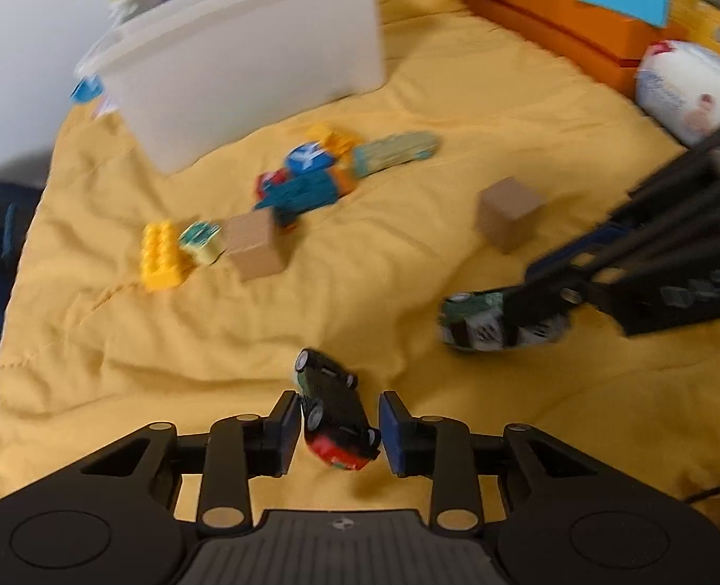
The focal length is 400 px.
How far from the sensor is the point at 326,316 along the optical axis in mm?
208

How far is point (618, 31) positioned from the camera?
25.5 cm

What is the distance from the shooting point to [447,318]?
182 millimetres

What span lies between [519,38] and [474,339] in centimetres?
39.9

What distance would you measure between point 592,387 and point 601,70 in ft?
1.104

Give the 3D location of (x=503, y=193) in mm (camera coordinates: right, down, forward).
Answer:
(81, -56, 208)

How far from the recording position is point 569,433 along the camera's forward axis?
153mm

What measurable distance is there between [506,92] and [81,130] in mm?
500

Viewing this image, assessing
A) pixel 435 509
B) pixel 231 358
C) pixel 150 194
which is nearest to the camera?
pixel 435 509

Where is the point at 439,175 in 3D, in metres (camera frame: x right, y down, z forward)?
(0.054, -0.080, 0.258)

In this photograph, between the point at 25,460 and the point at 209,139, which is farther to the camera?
the point at 209,139

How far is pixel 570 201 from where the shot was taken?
229mm

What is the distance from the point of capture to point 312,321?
208 millimetres

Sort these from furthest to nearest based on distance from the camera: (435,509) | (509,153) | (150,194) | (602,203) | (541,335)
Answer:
(150,194)
(509,153)
(602,203)
(541,335)
(435,509)

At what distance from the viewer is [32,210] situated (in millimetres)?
570

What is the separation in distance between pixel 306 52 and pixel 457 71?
15.0 cm

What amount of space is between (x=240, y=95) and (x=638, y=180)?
0.322 metres

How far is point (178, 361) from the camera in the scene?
202 mm

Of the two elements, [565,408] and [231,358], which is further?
[231,358]

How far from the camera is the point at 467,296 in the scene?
18.0 cm

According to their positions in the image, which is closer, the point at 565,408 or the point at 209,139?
the point at 565,408

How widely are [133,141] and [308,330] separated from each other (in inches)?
12.86

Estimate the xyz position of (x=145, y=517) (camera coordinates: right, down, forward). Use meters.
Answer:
(-0.036, 0.038, 0.052)
